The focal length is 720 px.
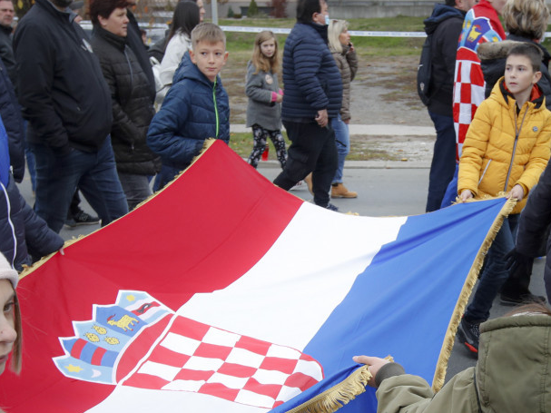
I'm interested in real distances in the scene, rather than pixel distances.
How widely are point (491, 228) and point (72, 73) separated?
281 centimetres

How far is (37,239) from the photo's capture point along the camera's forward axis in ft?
11.4

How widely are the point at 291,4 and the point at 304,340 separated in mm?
42700

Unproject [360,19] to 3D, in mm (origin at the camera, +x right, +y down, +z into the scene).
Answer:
(4742, -10397, 40247)

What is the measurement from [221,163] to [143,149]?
4.87 feet

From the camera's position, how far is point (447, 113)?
6198 mm

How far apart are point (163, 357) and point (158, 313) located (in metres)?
0.36

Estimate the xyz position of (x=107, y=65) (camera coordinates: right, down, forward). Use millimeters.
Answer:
(-1248, -1045, 5364)

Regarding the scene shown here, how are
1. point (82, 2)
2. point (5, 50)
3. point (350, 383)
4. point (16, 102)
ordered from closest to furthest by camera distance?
point (350, 383) < point (16, 102) < point (5, 50) < point (82, 2)

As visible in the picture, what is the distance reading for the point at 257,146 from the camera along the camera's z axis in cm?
722

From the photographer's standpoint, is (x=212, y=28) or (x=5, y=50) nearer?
(x=212, y=28)

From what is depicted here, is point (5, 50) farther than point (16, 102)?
Yes

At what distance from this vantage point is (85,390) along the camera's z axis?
2.68 m

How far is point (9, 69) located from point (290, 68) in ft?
8.37

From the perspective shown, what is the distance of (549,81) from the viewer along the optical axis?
5174 mm

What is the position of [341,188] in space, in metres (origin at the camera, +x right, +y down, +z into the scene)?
(0.70, -0.19, 7.59)

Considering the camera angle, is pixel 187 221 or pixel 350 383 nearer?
pixel 350 383

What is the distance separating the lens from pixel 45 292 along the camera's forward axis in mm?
3162

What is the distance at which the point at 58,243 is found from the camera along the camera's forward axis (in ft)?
11.5

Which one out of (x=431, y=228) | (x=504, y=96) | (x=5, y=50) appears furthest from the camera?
(x=5, y=50)

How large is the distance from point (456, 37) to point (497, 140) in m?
1.95

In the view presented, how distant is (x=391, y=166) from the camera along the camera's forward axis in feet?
29.8

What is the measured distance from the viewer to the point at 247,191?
432 centimetres
